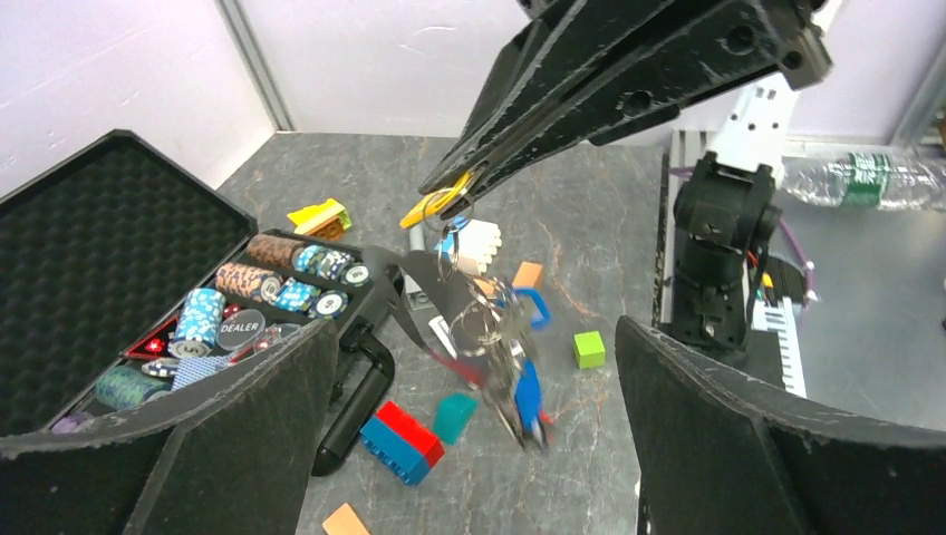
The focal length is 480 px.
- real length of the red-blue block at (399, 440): 70 mm
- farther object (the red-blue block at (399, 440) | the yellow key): the red-blue block
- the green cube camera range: 466 mm
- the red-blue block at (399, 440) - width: 45 mm
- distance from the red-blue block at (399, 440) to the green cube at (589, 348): 196 mm
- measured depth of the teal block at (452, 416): 444 mm
